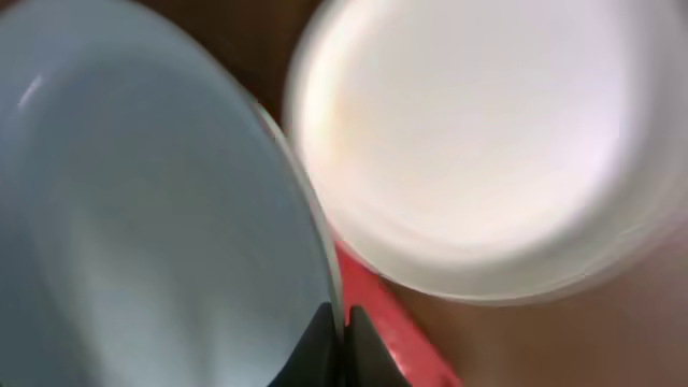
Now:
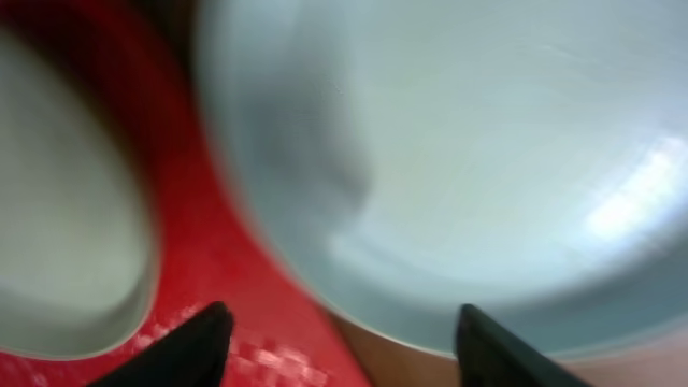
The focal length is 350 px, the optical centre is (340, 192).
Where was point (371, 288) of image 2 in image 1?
[434, 264]
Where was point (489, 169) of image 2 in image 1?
[507, 176]
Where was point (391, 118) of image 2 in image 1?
[437, 149]
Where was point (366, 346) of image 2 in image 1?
[436, 311]
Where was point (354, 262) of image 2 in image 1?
[421, 247]
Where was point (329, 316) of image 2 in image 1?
[407, 289]
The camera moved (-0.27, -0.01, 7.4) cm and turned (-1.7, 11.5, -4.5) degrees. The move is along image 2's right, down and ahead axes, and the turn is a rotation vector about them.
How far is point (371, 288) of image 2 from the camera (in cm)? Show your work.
Match in image 1: (434, 264)
Lens distortion: small
Without the rotation = (434, 264) rotated by (1.7, -11.5, 4.5) degrees = (356, 255)
Disparity in y = 255 - 288 = -33 px
Pixels from centre = 255 - 192 = 63 px
Depth = (focal length · move down - pixels from centre · move ahead) / disparity = (350 · (-0.01) - 63 · 7.4) / (-33) = (-3.5 - 466.2) / (-33) = -469.7 / (-33) = 14.2 cm
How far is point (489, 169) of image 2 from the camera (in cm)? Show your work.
Match in image 1: (507, 176)
Lens distortion: small
Without the rotation = (507, 176) rotated by (1.7, -11.5, 4.5) degrees = (429, 177)
Disparity in x = 429 - 489 = -60 px
Pixels from centre = 429 - 340 = 89 px
Depth = (focal length · move right - pixels from centre · move ahead) / disparity = (350 · (-0.27) - 89 · 7.4) / (-60) = (-94.5 - 658.6) / (-60) = -753.1 / (-60) = 12.6 cm
